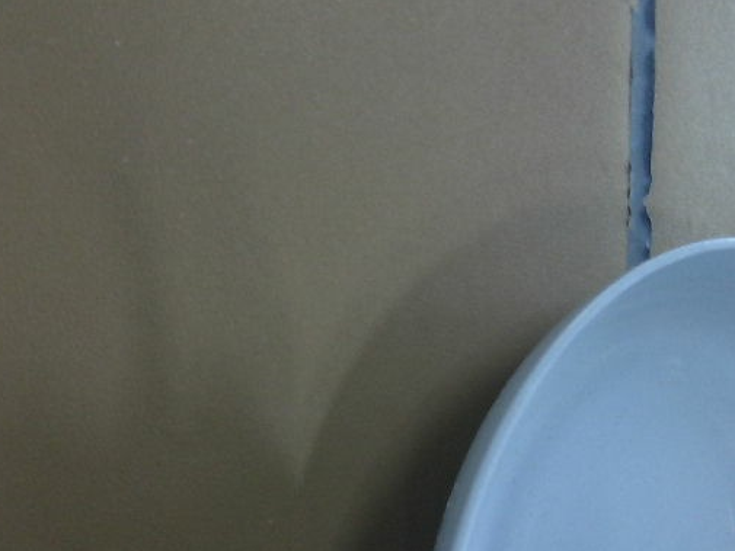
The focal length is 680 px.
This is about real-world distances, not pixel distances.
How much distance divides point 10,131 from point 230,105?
0.142 feet

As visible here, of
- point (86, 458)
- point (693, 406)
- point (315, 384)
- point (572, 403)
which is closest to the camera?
point (86, 458)

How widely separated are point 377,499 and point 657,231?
11.6cm

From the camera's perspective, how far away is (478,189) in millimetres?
176

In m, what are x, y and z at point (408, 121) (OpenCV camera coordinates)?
(0.010, -0.038, 0.168)

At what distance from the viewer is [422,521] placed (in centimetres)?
16.6

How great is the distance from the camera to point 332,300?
158 millimetres

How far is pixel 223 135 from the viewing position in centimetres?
14.8

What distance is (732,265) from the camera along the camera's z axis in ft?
0.64

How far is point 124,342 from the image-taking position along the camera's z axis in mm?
138

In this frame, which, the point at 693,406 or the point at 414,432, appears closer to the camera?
the point at 414,432

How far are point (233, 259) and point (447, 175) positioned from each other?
5.9cm

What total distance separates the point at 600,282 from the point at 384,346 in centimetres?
7.1

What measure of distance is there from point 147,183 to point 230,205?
17 millimetres

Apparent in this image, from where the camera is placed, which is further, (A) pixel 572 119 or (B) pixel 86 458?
(A) pixel 572 119

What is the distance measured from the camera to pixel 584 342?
17.9cm

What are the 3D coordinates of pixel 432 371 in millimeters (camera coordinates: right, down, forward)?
(16, 24, 169)

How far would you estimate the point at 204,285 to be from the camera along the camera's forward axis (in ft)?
0.48

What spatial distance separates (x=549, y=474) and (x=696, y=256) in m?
0.07

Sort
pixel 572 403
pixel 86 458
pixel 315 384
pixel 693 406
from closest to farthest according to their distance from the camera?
pixel 86 458
pixel 315 384
pixel 572 403
pixel 693 406

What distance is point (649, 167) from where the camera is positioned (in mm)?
203

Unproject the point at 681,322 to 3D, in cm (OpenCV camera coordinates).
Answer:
(9.1, 1.4, 19.5)
